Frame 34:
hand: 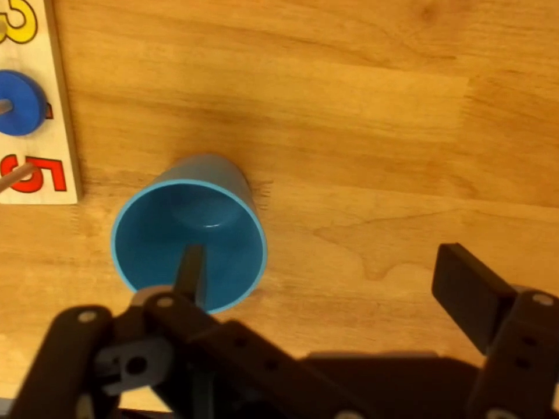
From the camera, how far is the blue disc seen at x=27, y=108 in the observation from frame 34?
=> It's roughly 0.240 meters from the lens.
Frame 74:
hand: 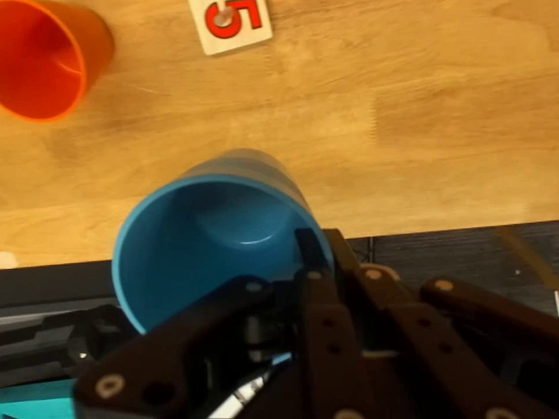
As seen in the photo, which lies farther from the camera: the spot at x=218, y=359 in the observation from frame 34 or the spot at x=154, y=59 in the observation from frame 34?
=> It would be the spot at x=154, y=59 in the observation from frame 34.
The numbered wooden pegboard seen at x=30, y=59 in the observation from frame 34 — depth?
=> Approximately 0.239 meters.
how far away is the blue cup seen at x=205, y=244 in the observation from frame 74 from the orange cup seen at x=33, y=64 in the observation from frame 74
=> I get 0.225 meters.
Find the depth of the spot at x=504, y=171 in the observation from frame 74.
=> About 0.388 meters from the camera.
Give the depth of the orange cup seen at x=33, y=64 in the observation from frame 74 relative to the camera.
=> Around 0.316 meters.
